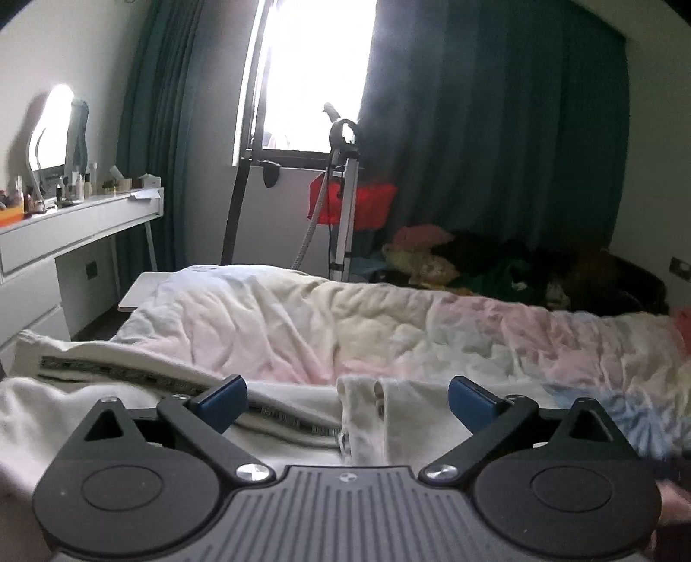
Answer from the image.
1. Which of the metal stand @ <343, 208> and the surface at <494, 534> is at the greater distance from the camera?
The metal stand @ <343, 208>, I'd say.
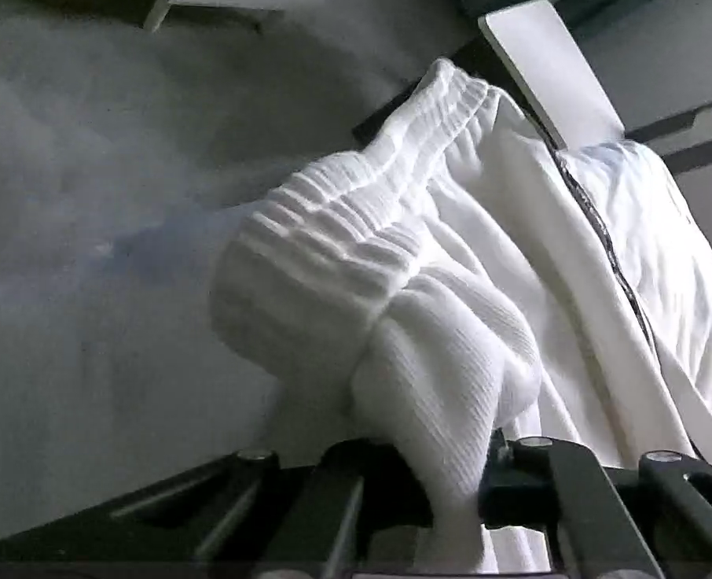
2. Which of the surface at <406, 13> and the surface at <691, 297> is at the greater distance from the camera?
The surface at <406, 13>, I'd say.
